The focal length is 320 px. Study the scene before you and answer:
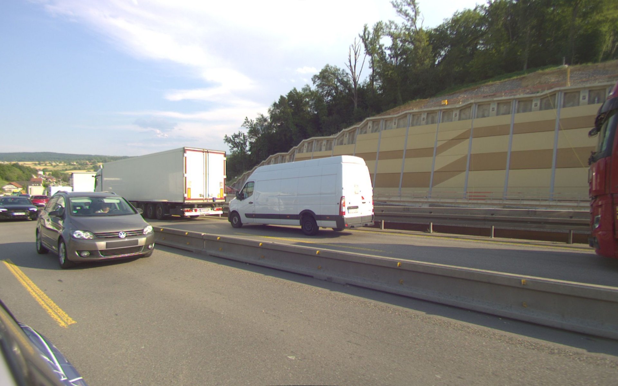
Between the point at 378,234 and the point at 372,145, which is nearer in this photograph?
the point at 378,234

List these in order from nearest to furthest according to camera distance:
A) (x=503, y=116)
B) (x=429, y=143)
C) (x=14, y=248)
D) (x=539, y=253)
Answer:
(x=539, y=253) < (x=14, y=248) < (x=503, y=116) < (x=429, y=143)

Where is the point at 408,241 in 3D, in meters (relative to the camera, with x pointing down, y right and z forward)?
(1.51, 3.28, 10.04)

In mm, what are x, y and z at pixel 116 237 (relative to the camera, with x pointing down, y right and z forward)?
(1014, -4313, 7379)

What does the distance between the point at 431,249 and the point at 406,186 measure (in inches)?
1790

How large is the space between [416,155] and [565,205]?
2062cm

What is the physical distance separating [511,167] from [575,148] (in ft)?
22.7

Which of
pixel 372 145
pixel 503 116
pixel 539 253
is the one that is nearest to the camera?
pixel 539 253

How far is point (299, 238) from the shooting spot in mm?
10786

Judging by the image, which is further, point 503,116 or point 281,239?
point 503,116

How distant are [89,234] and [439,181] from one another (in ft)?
161

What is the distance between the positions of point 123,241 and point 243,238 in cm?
401

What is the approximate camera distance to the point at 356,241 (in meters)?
10.1

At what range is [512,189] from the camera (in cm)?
4290

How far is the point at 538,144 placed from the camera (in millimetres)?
41822

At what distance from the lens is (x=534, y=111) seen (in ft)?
141

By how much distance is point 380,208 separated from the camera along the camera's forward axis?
1310 centimetres

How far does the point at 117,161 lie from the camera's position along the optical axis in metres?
23.6

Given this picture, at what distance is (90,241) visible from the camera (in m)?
6.94

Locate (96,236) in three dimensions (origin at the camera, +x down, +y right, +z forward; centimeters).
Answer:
(97, -468, 721)

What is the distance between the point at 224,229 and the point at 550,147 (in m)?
44.6

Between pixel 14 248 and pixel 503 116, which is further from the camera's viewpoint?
pixel 503 116

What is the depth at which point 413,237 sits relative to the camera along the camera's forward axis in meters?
10.8
